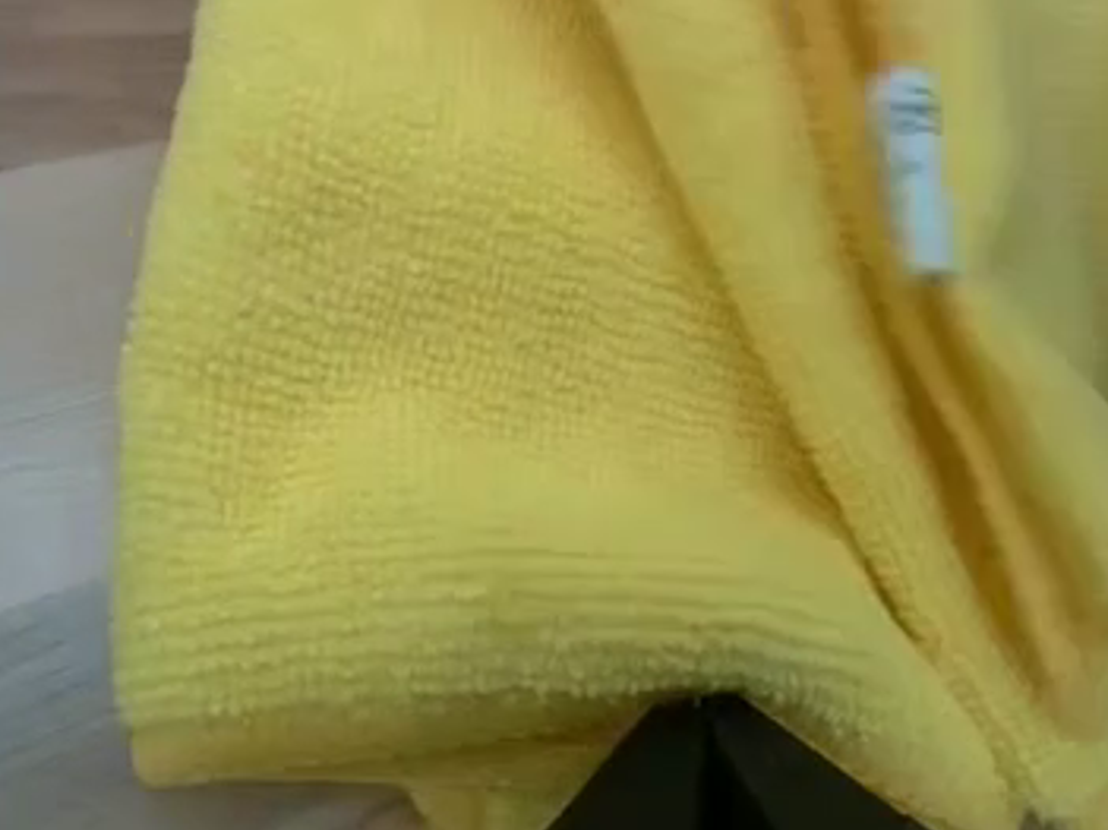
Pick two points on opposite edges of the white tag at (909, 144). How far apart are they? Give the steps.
Real size ≈ 2.3 cm
Edges: (902, 67), (921, 271)
Size in the image = √((921 - 902)² + (271 - 67)²) = 205 px
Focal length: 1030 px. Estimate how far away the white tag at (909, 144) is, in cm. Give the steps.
Distance from the camera = focal length × real size / size in the image = 1030 × 2.3 / 205 = 11.6 cm
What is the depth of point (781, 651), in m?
0.100
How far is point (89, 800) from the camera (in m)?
0.098
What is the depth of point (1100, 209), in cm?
13.3
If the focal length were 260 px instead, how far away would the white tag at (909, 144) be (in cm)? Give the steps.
Distance from the camera = focal length × real size / size in the image = 260 × 2.3 / 205 = 2.9 cm
